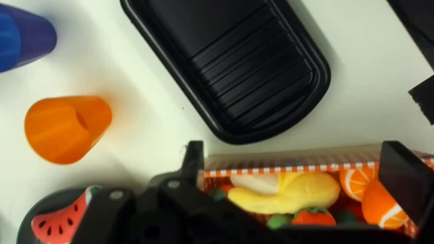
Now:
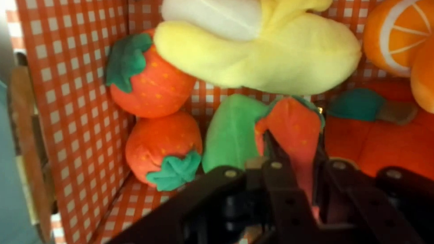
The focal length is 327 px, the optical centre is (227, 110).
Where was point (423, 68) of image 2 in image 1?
[364, 206]
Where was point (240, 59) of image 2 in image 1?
[270, 203]
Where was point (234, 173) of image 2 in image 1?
on the gripper
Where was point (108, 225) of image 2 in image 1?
out of view
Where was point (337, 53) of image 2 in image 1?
[322, 194]
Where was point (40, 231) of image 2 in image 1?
out of view
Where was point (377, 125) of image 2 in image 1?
hidden
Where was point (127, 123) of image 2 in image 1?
hidden
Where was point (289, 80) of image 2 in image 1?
[297, 210]
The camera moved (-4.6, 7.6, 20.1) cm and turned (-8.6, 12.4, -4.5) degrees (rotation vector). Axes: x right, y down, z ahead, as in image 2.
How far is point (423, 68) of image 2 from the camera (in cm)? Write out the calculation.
Same point in image 1: (364, 206)
Lens distortion: small
Without the rotation = (364, 206) rotated by (8.6, -12.4, 4.5) degrees = (278, 157)
Parallax in x = 278 - 423 = -145 px
Pixels from centre = 278 - 227 = 51 px
Depth = (focal length * move right - pixels from centre * move ahead) / parallax = (327 * (-4.6) - 51 * 20.1) / (-145) = (-1504.2 - 1025.1) / (-145) = -2529.3 / (-145) = 17.4 cm
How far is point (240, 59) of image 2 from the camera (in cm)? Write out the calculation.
Same point in image 1: (270, 203)
Lens distortion: small
Without the rotation = (270, 203) rotated by (8.6, -12.4, 4.5) degrees = (193, 152)
Parallax in y = 152 - 59 = 93 px
Pixels from centre = 152 - 110 = 42 px
Depth = (focal length * move down - pixels from centre * move ahead) / parallax = (327 * 7.6 - 42 * 20.1) / 93 = (2485.2 - 844.2) / 93 = 1641 / 93 = 17.6 cm
